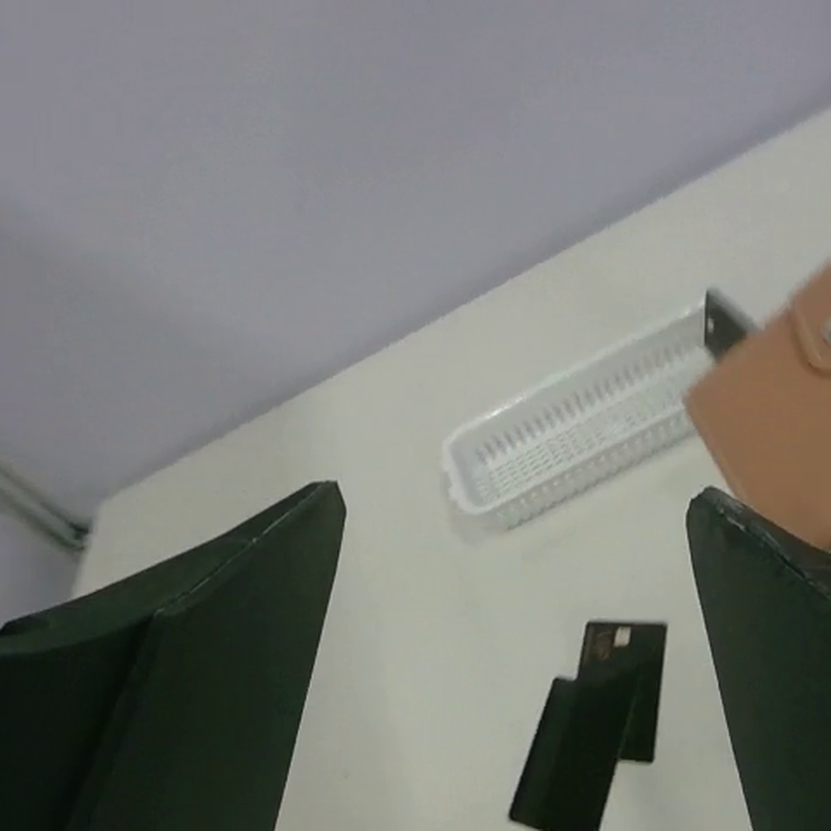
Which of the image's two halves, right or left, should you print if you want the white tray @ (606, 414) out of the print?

Left.

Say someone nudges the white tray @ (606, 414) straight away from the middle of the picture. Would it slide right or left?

Right.

